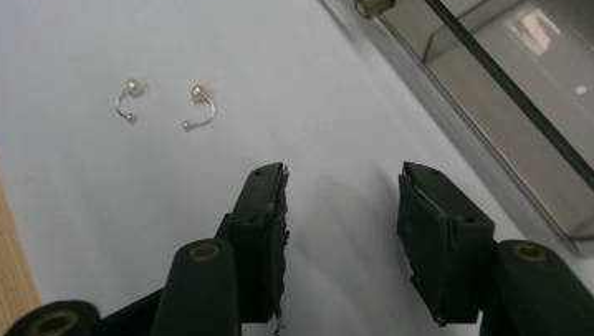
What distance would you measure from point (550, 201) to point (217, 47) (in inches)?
4.98

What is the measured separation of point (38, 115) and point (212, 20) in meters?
0.076

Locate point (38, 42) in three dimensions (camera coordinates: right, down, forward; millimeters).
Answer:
(-105, -51, 151)

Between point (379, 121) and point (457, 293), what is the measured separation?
6.8 centimetres

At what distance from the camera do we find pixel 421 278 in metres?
0.080

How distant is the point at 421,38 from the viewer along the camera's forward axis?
12.6cm

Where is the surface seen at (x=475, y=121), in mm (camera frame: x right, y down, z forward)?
(60, -15, 117)

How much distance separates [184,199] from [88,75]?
66 millimetres

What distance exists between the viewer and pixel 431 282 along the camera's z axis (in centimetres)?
7.5

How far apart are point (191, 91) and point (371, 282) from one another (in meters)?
0.093

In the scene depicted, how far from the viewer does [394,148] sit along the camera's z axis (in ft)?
0.397

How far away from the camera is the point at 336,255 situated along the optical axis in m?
0.115

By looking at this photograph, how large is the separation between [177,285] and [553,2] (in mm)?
152

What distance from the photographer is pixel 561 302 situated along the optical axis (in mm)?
52

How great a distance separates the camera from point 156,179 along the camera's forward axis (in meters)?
0.129

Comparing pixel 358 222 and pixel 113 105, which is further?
pixel 113 105

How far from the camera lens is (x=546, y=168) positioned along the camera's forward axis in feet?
0.357

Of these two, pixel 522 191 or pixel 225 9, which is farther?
pixel 225 9

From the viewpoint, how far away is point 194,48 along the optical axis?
0.141m

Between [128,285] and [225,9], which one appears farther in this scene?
[225,9]

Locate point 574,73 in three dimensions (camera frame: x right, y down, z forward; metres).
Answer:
(0.095, -0.032, 0.118)
